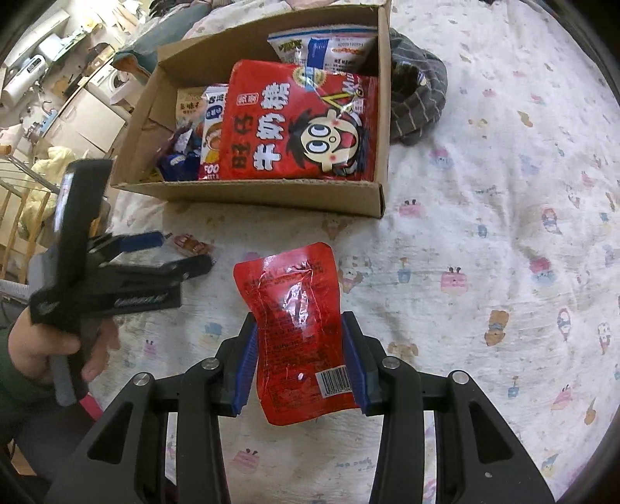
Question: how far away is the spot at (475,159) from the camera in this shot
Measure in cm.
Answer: Approximately 18.1 cm

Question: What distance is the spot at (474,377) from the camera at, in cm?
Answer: Approximately 13.3 cm

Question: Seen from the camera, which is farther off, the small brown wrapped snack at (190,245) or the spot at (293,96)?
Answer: The small brown wrapped snack at (190,245)

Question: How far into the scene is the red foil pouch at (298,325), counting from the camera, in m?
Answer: Approximately 0.119 m

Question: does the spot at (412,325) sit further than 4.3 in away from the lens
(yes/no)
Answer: Yes

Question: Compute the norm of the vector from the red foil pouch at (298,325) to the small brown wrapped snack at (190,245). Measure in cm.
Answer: Approximately 19.9 cm

